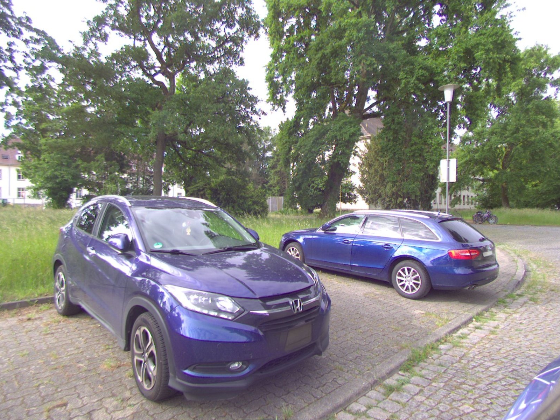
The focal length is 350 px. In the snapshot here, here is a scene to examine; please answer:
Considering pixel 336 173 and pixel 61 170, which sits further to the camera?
pixel 61 170

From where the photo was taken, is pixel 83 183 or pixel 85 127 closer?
pixel 85 127

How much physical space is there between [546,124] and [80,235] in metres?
61.6

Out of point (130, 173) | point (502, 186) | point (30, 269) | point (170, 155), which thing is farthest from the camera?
point (502, 186)

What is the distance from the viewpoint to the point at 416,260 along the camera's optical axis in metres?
5.92

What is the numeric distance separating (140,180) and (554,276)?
136ft

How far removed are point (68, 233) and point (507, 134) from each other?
2063 inches

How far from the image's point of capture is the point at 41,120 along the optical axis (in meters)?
41.6

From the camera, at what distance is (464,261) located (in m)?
5.54

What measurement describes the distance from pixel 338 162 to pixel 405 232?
20.1m

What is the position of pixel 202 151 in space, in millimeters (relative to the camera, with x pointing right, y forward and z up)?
(-6338, 27885, 4569)

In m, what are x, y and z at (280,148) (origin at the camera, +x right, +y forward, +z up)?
(0.00, 30.08, 5.13)

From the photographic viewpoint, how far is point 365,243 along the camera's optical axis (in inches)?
262

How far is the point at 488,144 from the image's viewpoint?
154 feet

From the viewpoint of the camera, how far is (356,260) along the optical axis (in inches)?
267

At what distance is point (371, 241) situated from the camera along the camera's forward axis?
6.55 meters

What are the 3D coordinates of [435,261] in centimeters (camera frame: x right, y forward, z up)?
(250, 571, -80)

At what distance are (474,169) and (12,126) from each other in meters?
58.9

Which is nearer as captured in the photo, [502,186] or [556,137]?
[556,137]

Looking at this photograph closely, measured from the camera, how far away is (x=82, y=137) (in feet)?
64.3

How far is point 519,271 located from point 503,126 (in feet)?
153

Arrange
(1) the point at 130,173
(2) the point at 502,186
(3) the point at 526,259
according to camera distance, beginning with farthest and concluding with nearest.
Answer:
(2) the point at 502,186 > (1) the point at 130,173 > (3) the point at 526,259

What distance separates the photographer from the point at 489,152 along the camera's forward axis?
4698 cm
